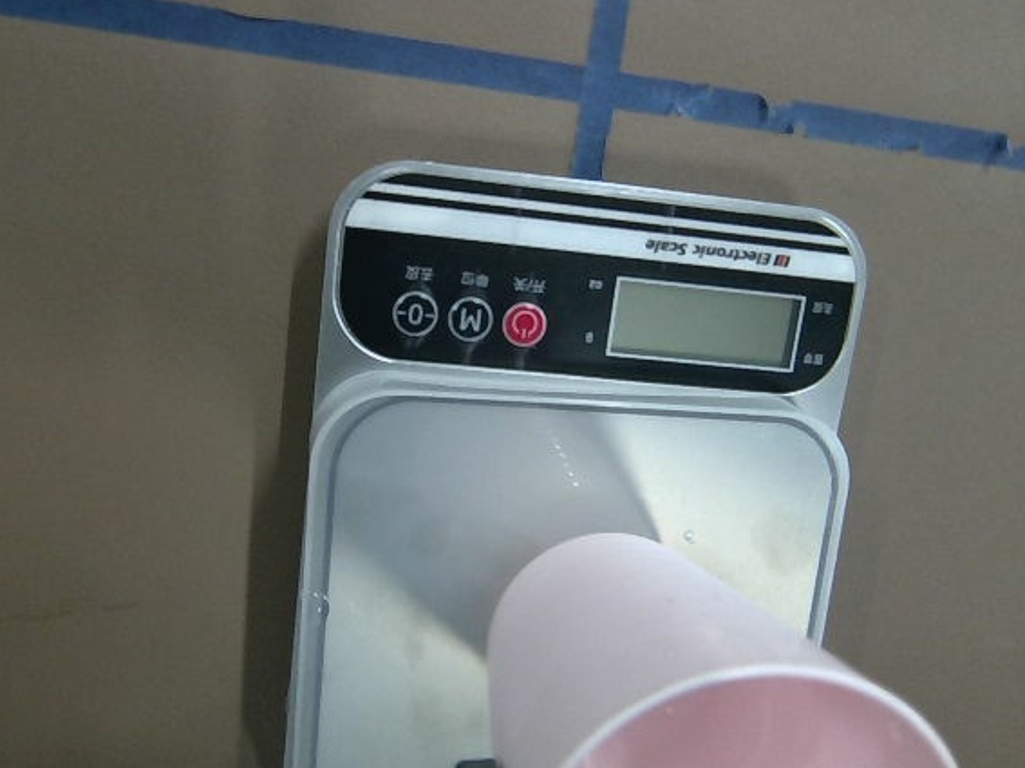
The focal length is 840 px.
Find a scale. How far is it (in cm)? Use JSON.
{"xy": [561, 360], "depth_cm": 22.5}
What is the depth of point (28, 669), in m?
0.241
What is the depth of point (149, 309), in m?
0.228
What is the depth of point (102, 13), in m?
0.213
